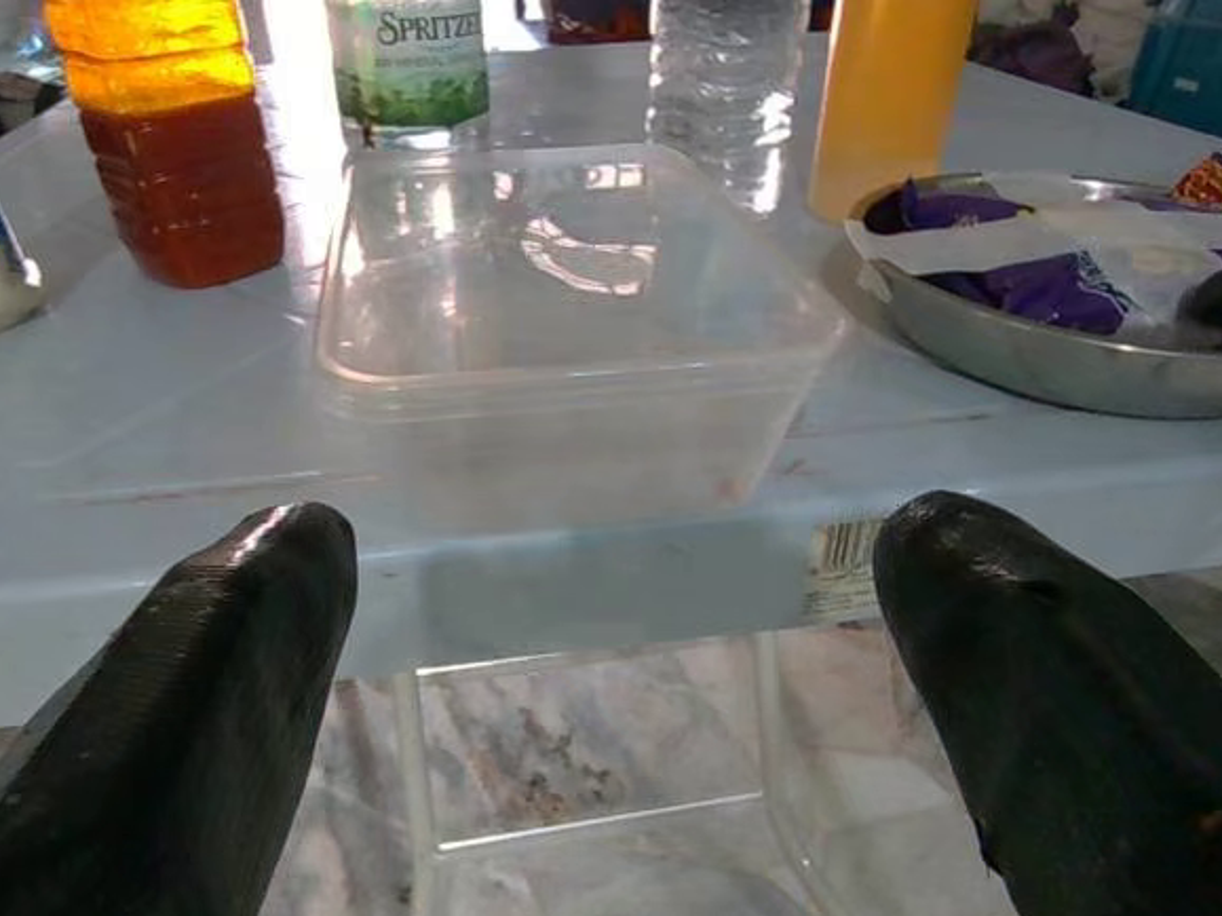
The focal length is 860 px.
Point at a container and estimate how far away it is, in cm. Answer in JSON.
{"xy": [161, 72], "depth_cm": 30.2}
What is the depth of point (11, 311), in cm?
30.9
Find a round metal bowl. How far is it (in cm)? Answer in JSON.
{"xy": [1037, 359], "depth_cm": 24.7}
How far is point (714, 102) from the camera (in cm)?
37.3
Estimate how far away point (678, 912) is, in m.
0.879
